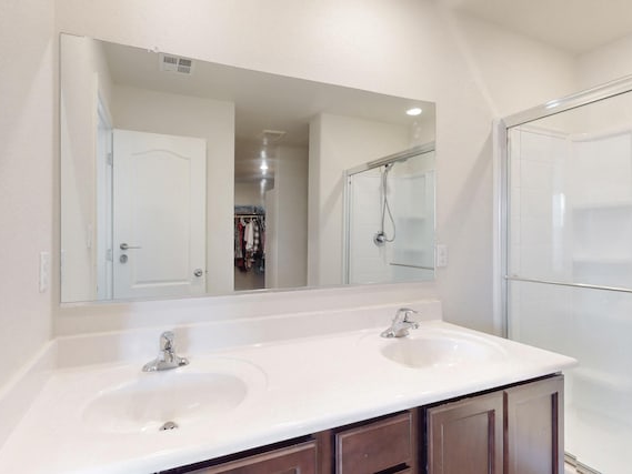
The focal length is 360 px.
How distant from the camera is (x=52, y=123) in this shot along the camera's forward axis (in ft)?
3.65

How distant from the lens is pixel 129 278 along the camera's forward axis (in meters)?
1.26

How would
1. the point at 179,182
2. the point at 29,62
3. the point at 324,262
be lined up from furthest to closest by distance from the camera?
the point at 324,262, the point at 179,182, the point at 29,62

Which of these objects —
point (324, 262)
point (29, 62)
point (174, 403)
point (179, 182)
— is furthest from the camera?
point (324, 262)

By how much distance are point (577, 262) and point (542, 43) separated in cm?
131

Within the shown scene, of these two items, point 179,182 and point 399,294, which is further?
point 399,294

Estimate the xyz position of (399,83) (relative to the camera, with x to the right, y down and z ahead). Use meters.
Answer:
(0.40, -0.73, 1.74)

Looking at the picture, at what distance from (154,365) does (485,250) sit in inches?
66.5

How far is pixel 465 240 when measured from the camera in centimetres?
191

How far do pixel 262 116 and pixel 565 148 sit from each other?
1693 millimetres

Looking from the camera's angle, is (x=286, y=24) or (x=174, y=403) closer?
(x=174, y=403)

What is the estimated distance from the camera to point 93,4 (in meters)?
1.18

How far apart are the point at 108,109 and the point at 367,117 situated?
1071mm

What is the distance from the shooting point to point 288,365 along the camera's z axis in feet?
3.82

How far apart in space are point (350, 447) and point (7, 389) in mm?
766

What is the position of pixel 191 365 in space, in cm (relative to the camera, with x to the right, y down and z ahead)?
(-40, 42, 116)

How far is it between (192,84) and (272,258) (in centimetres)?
73

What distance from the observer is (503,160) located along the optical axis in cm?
199

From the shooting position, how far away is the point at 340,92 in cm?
161

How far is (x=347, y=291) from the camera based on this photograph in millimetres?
1619

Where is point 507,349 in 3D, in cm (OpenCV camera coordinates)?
(71, 42, 136)

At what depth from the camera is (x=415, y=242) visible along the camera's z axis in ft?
5.92
